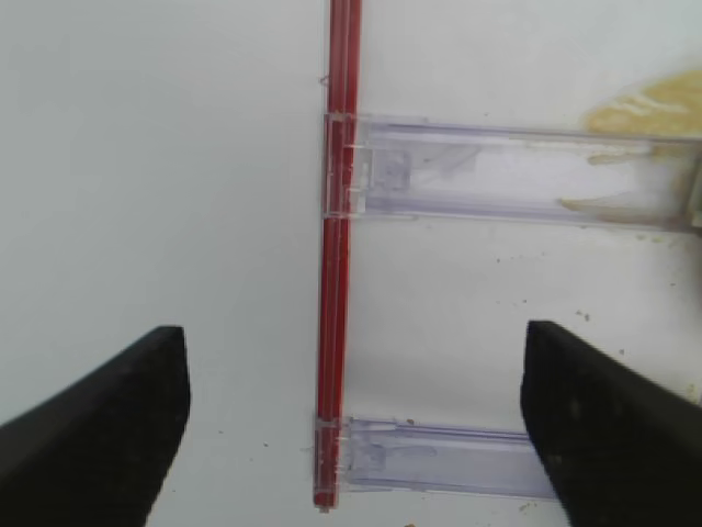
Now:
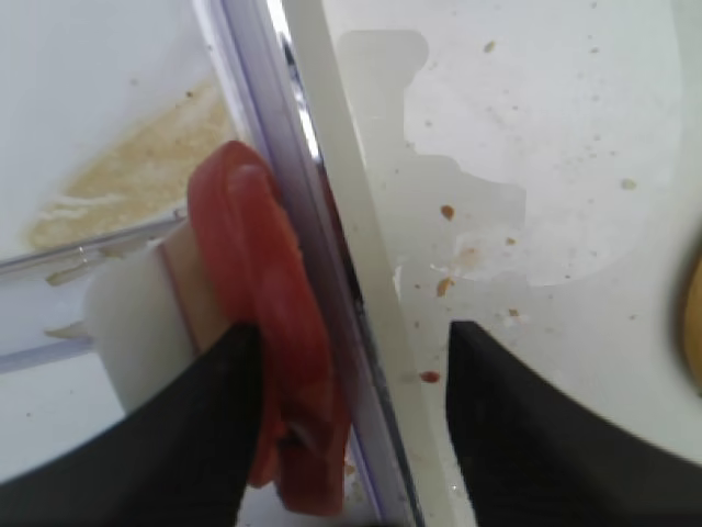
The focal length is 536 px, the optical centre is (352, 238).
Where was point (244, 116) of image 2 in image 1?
out of view
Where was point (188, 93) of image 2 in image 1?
out of view
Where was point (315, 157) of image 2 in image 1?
out of view
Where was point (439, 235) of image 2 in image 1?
out of view
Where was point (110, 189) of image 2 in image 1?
[679, 100]
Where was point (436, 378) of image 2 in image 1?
out of view
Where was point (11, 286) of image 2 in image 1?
[552, 154]
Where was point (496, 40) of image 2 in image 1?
out of view
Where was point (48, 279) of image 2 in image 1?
[590, 158]
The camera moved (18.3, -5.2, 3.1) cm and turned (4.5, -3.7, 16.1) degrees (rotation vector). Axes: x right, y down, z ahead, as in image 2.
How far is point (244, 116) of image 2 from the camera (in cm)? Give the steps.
In image 1: out of view, so can't triangulate
Estimated depth ~ 15.1 cm
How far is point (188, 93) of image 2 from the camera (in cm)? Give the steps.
In image 1: out of view, so can't triangulate
Estimated depth ~ 15.0 cm
